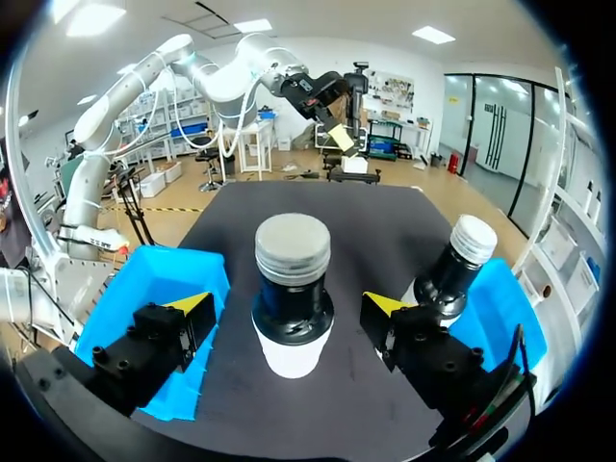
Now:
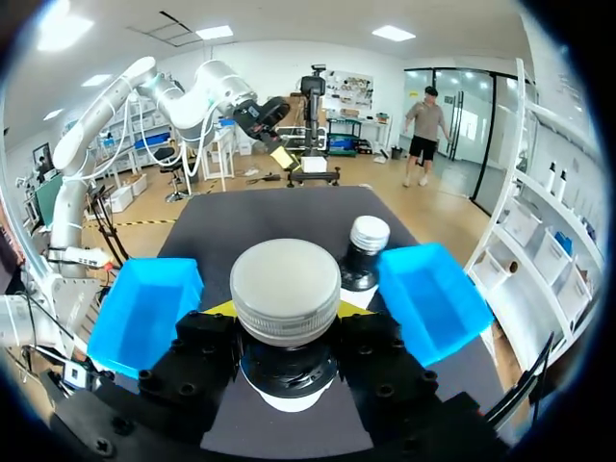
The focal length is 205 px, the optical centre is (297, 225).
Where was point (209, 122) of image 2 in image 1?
[251, 98]
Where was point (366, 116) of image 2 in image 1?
[406, 120]
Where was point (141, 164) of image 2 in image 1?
[176, 152]
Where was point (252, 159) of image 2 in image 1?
[291, 155]
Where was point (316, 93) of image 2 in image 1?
[358, 91]
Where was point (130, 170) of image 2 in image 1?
[165, 158]
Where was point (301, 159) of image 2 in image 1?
[341, 158]
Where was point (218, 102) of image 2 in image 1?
[262, 74]
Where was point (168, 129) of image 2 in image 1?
[206, 119]
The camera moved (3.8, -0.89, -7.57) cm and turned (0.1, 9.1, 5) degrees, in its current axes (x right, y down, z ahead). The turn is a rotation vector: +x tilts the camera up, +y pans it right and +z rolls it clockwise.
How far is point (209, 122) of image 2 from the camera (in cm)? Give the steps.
Match in image 1: (251, 98)
Lens distortion: too large to triangulate
Depth ≈ 45.0 cm
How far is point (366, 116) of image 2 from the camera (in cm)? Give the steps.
Match in image 1: (406, 120)
Lens distortion: too large to triangulate
Depth ≈ 392.3 cm
